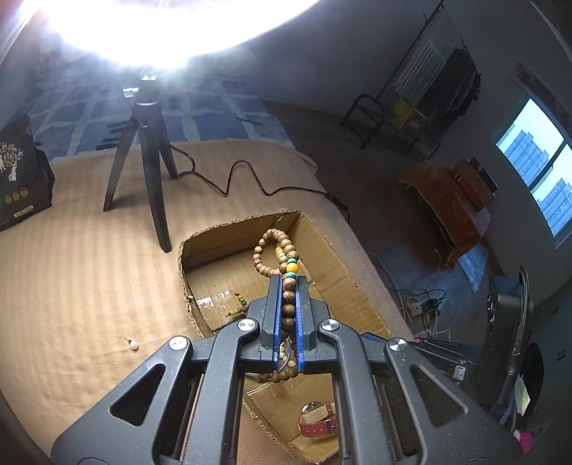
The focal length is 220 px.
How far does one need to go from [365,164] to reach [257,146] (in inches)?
45.94

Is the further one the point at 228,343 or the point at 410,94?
the point at 410,94

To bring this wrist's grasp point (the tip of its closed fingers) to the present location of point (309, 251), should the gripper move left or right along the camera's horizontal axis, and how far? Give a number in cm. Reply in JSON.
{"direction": "right", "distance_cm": 3.0}

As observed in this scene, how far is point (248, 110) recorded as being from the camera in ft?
1.908

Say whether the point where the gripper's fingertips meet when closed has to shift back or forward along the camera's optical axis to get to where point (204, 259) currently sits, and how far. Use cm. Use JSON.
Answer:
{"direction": "forward", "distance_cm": 11.4}

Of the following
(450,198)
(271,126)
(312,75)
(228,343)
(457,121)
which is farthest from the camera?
(457,121)

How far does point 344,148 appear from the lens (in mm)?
1413

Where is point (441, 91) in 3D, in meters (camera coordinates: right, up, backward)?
(1.375, 1.193, -1.319)

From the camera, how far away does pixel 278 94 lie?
4.788 ft

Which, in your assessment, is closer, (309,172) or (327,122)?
(309,172)

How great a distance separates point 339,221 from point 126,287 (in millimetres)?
368

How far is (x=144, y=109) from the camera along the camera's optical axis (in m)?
0.155

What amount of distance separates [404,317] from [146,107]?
957 mm

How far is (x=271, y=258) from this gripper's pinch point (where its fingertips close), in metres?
0.163

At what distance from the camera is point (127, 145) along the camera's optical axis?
18.4 cm

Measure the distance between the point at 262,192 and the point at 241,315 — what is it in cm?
21.4

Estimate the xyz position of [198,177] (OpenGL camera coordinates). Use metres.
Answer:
(-0.146, 0.081, -0.338)

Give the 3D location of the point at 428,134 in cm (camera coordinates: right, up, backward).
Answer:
(150.7, 97.1, -184.2)

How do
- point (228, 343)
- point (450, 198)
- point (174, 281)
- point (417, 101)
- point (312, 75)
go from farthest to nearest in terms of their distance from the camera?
point (417, 101) → point (312, 75) → point (450, 198) → point (174, 281) → point (228, 343)

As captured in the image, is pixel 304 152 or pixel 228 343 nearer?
pixel 228 343

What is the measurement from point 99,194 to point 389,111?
6.532 feet

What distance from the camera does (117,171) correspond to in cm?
20.4

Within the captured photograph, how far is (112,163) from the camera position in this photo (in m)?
0.276

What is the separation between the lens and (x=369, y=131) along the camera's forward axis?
1.836 metres

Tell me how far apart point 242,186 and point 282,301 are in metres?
0.287

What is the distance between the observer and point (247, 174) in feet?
1.260

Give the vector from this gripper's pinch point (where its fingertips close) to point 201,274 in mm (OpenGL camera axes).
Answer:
(-99, -22, -109)
